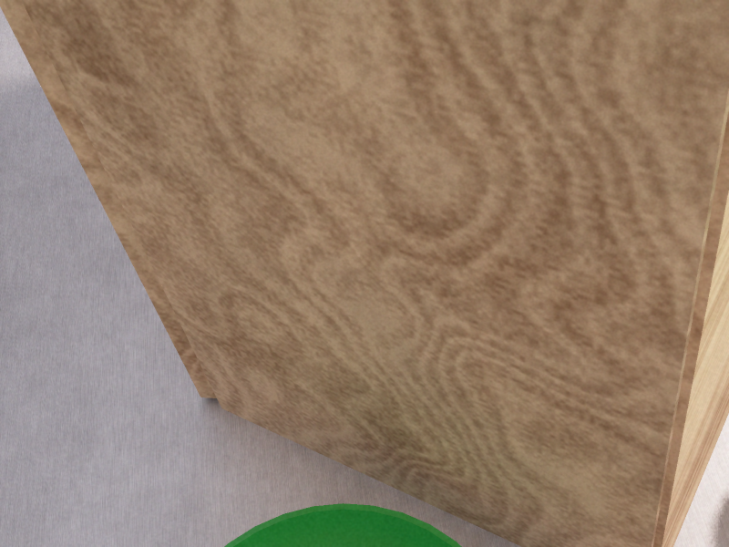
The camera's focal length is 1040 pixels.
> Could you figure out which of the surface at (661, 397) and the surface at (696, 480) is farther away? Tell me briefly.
The surface at (696, 480), I'd say.
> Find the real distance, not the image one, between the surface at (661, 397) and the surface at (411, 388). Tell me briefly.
My estimate is 12.4 cm.
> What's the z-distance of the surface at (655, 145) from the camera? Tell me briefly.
26.5 cm, roughly.
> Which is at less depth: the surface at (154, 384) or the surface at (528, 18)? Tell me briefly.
the surface at (528, 18)
